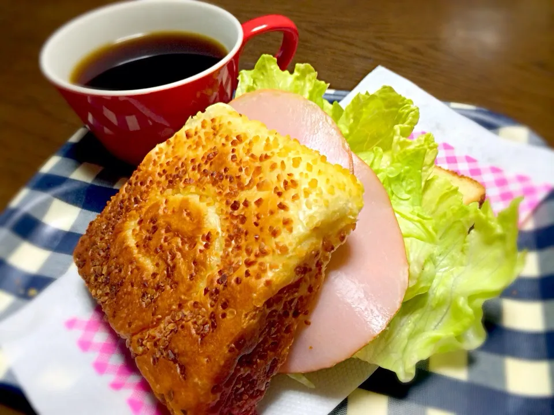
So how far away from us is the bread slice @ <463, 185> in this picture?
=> Depth: 31.0 cm.
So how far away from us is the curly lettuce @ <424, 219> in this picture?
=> Depth: 27.5 cm.
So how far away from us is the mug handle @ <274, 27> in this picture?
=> Depth: 31.8 cm.
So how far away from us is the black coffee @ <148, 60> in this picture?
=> Depth: 32.2 cm.
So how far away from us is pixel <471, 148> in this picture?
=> Depth: 33.8 cm.
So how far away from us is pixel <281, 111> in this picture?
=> Depth: 28.2 cm.
